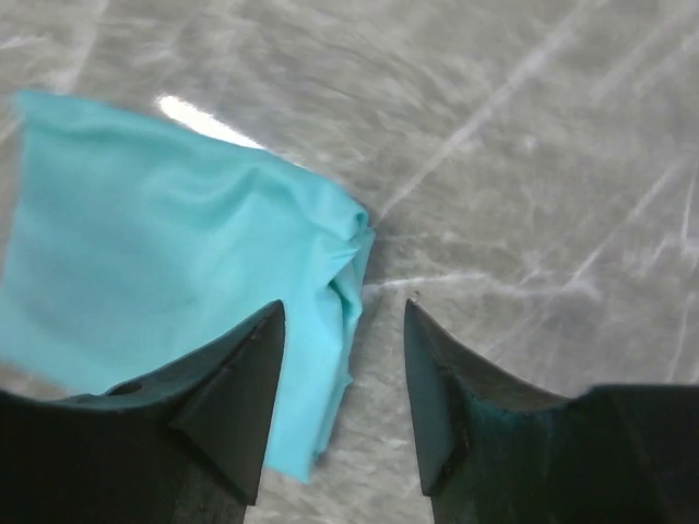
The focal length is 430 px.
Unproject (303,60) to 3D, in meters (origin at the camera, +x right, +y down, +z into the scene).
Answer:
(-0.037, -0.134, 0.287)

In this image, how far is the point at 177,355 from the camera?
0.288 meters

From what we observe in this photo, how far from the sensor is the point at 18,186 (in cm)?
31.2

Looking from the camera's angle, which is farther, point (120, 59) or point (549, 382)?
point (120, 59)

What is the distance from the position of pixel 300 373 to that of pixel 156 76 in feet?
0.748

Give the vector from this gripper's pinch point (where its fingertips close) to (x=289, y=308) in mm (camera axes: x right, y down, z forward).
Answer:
(-38, 13, 125)

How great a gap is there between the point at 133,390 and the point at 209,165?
0.757 feet

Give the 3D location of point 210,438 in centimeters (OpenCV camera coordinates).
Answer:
(-2.7, 3.2, 7.7)

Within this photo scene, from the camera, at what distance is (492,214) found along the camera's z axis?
0.278 m

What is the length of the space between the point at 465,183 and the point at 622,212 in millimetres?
100

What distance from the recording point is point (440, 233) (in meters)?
0.282

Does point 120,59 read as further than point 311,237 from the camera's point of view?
Yes

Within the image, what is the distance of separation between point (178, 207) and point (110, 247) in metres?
0.056

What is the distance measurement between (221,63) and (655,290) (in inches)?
12.72

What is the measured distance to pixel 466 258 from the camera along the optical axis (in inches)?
11.05

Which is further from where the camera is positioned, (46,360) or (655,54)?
(46,360)

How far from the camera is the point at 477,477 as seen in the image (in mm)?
60

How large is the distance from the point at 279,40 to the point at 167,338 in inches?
8.46

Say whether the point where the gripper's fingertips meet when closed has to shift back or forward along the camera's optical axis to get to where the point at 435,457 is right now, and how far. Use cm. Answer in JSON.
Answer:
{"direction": "back", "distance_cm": 6.2}

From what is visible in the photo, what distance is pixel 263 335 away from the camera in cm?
11.7

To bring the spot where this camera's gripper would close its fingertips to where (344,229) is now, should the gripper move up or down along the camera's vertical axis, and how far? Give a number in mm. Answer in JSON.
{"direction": "up", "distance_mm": 36}

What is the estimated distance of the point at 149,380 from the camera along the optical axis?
8.3 cm

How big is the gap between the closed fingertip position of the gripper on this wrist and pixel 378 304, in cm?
14.0

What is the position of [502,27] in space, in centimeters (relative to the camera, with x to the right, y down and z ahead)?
(9.3, -14.9, 27.3)

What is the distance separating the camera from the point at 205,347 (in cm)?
10.2
